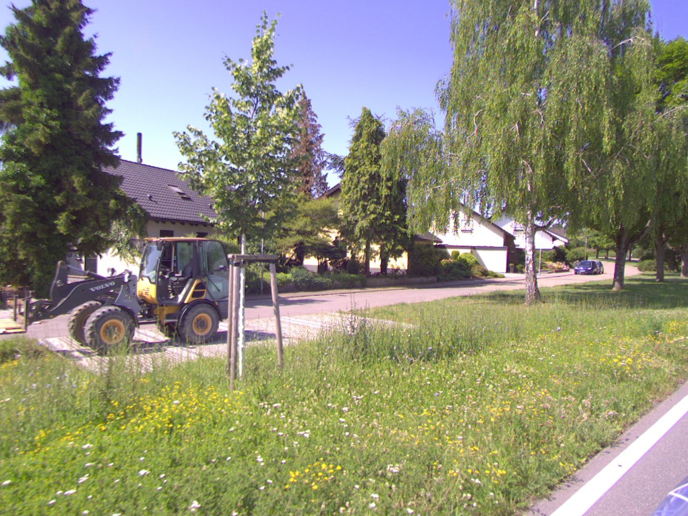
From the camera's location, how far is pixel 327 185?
1327 inches

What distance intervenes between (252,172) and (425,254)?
3177cm

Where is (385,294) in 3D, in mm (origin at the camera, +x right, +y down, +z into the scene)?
(2139, 1852, 25613)

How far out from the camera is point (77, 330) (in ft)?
34.2

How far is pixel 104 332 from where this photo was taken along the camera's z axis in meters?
9.71

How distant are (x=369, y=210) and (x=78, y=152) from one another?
1727cm

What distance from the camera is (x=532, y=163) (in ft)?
59.9

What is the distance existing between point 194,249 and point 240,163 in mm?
6118

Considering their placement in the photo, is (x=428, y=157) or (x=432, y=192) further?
(x=428, y=157)

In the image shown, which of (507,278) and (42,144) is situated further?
(507,278)

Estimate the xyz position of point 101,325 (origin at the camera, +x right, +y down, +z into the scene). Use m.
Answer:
(-5.04, 1.36, 9.53)

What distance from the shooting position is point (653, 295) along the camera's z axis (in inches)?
906

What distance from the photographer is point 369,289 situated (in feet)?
91.9

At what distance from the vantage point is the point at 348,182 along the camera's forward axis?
31.7m

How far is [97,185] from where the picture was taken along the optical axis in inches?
727

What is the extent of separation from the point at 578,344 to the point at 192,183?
659cm

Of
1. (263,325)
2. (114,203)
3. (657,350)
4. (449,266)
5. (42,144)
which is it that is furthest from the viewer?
(449,266)

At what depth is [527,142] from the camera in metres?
18.2

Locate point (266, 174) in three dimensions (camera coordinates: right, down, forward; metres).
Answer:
(-1.00, -1.04, 6.10)

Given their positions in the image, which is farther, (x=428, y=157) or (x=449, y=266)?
(x=449, y=266)

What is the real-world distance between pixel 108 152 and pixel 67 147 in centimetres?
151

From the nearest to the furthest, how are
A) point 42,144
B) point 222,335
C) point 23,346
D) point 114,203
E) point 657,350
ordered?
1. point 657,350
2. point 23,346
3. point 222,335
4. point 42,144
5. point 114,203

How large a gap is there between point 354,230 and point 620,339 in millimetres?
23198
